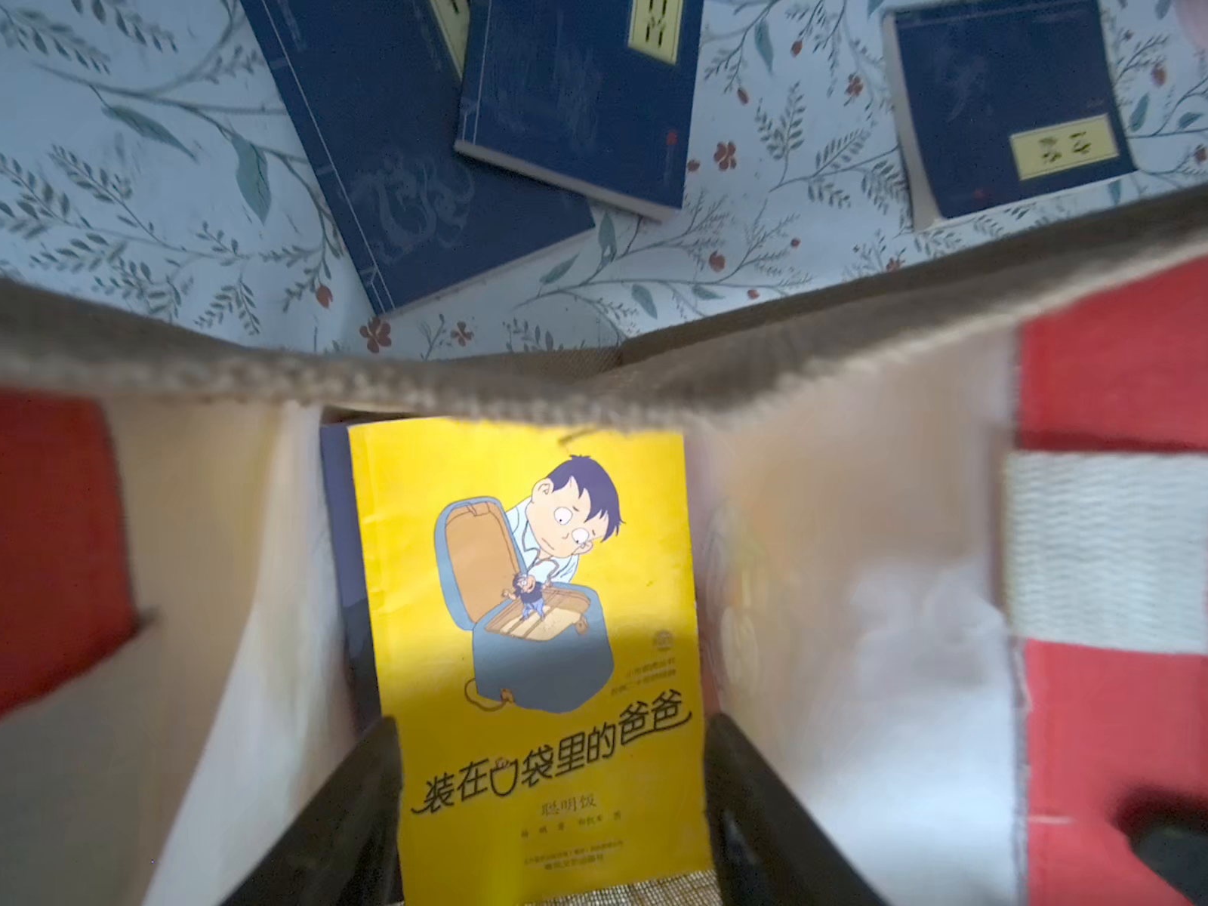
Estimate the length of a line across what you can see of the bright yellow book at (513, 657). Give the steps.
Physical size ≈ 12.8 cm
Edges: (377, 668), (696, 643)
Size in pixels = √((696 - 377)² + (668 - 643)²) = 320 px
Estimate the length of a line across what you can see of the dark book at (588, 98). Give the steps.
Physical size ≈ 13.0 cm
Edges: (463, 85), (691, 110)
Size in pixels = √((691 - 463)² + (110 - 85)²) = 229 px
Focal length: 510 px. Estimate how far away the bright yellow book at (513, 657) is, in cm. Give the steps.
Distance from the camera = focal length · physical size / size in pixels = 510 · 12.8 / 320 = 20.4 cm
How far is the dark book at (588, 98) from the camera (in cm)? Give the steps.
Distance from the camera = focal length · physical size / size in pixels = 510 · 13.0 / 229 = 29.0 cm
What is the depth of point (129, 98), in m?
0.240
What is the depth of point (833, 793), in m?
0.159
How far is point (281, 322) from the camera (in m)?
0.261
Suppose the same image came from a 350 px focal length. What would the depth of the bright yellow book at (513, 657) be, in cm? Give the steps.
Distance from the camera = focal length · physical size / size in pixels = 350 · 12.8 / 320 = 14.0 cm
